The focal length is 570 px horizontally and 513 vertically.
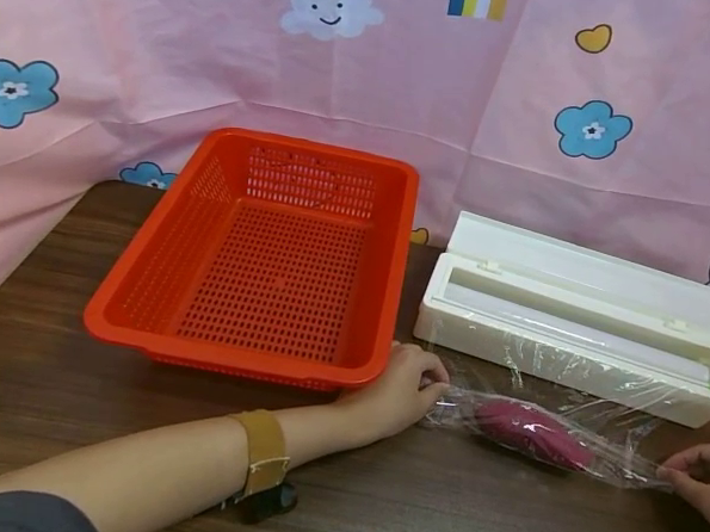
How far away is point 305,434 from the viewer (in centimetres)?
46.8

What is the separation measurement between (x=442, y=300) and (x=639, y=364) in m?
0.22

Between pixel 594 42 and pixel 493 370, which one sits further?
pixel 493 370

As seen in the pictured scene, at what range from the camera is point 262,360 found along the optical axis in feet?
1.69

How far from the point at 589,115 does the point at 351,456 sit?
18.11 inches

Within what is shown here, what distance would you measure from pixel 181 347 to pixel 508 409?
0.32 m

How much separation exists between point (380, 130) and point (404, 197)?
0.10m

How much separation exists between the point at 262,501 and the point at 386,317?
0.20 metres

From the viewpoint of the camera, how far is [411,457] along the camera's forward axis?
57.3 cm

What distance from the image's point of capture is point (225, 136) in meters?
0.72

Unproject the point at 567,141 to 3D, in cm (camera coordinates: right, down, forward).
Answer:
(24.0, -15.6, 61.8)

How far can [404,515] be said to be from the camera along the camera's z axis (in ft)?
1.76

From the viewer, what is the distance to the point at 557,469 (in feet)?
1.90

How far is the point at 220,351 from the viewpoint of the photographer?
51.4 centimetres

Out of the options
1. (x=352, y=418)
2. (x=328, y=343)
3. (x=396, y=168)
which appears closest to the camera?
(x=352, y=418)

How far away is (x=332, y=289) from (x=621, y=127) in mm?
392

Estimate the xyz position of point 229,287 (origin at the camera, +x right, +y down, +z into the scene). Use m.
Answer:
(-0.143, 0.026, 0.686)

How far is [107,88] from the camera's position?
595 mm

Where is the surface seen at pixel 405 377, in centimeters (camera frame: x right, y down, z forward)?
(4.7, 11.2, 53.6)

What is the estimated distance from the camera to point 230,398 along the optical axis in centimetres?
61.2

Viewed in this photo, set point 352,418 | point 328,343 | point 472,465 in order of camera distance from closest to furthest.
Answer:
1. point 352,418
2. point 472,465
3. point 328,343

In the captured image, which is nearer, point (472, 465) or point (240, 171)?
point (472, 465)

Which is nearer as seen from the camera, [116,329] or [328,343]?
[116,329]
